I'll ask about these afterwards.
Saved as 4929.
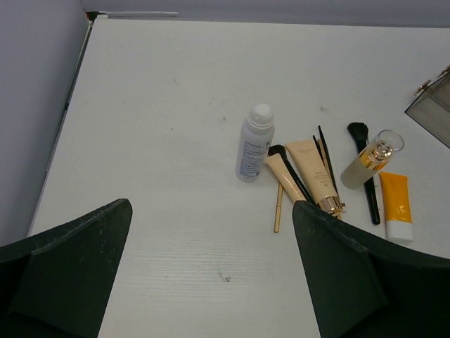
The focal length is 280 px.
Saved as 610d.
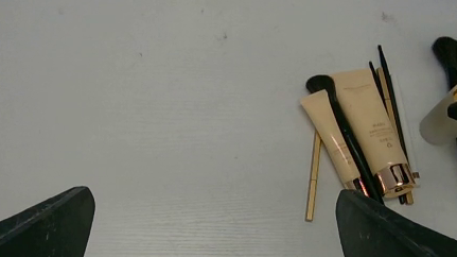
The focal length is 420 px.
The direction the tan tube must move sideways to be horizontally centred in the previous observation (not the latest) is left.
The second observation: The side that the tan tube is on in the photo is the right.
